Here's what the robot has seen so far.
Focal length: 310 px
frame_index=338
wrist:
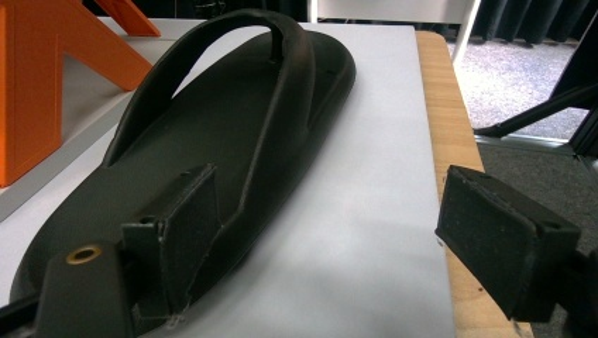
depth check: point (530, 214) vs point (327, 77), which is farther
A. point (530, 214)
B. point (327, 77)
B
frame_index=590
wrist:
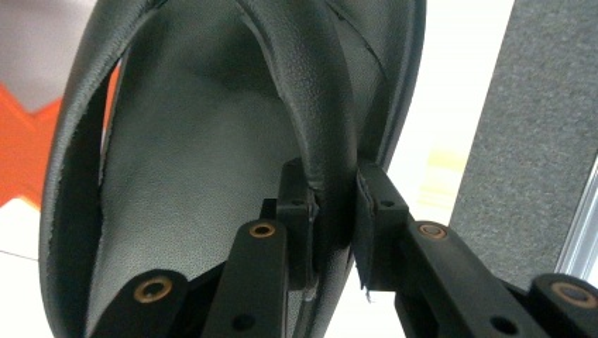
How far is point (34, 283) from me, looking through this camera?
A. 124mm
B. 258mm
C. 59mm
B
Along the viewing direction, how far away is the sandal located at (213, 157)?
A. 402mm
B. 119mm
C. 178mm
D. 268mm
B
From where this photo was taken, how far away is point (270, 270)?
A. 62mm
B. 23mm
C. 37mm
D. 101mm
A
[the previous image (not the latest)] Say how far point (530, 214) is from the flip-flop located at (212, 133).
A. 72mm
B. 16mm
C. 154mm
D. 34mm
C
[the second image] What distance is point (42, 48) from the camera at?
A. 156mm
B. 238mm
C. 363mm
B
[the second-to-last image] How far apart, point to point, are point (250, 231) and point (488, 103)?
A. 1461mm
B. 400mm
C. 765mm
A
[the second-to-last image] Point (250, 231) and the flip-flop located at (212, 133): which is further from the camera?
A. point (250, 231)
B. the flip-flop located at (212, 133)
B
